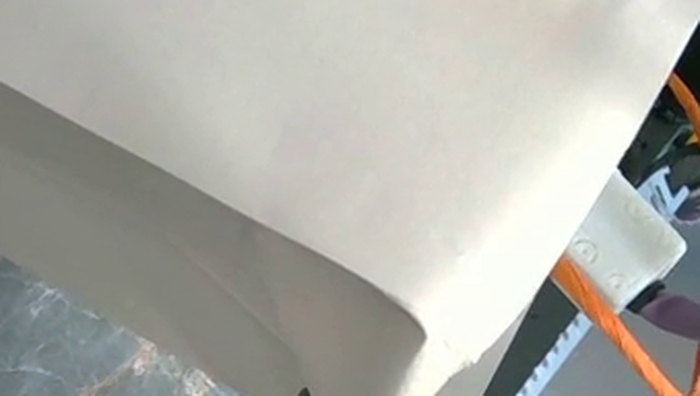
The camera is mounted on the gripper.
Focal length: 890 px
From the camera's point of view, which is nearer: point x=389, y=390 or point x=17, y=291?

point x=389, y=390

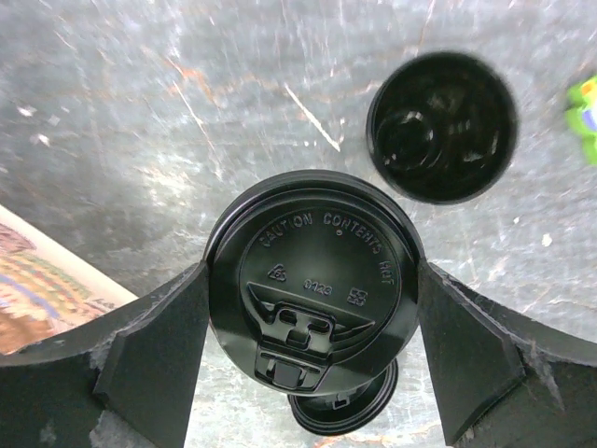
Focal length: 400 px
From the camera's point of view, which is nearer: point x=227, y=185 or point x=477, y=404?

point x=477, y=404

